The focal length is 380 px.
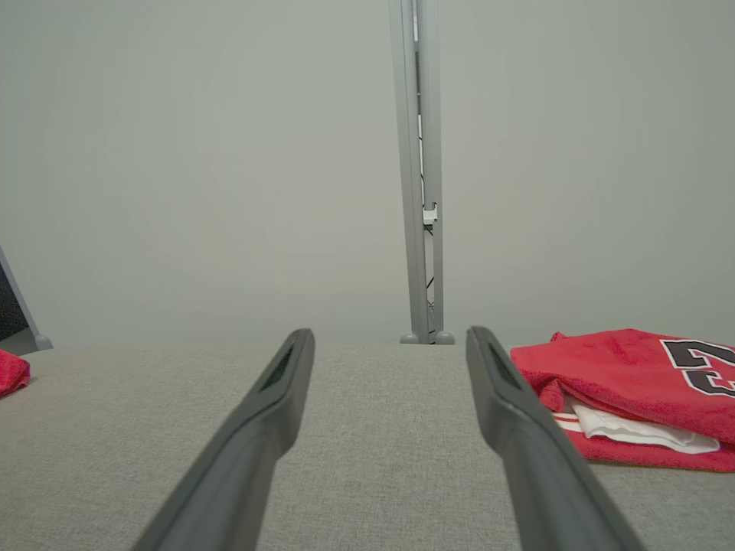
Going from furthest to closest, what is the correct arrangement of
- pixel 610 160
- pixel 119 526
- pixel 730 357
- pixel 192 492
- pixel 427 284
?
pixel 427 284, pixel 610 160, pixel 730 357, pixel 119 526, pixel 192 492

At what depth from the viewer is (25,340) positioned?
154.8 cm

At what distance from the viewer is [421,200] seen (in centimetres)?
69.2

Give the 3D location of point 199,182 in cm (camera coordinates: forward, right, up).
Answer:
(75.9, -32.5, 17.9)

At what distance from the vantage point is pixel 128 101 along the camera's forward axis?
28.87 inches

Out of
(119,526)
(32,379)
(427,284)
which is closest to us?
(119,526)

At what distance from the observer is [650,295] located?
650 mm

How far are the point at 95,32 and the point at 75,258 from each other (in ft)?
1.530

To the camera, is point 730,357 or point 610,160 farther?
point 610,160

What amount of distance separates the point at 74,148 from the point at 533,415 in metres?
0.987

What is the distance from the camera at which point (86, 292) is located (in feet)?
2.963

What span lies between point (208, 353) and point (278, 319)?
1.060 ft

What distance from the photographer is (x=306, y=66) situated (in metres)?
0.656

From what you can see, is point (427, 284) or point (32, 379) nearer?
point (32, 379)

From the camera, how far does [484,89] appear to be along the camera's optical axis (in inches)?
24.19

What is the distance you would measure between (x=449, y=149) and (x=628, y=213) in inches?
12.59

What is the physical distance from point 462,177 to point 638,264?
0.346 meters

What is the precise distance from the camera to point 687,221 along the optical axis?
0.600 metres

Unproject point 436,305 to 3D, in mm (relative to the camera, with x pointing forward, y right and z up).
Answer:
(753, 138, -62)

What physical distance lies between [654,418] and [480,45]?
1.884ft

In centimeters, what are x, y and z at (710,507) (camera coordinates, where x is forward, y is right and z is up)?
(20.6, 21.4, -14.4)

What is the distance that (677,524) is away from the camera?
0.199 meters

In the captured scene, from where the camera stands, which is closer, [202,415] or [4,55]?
[202,415]
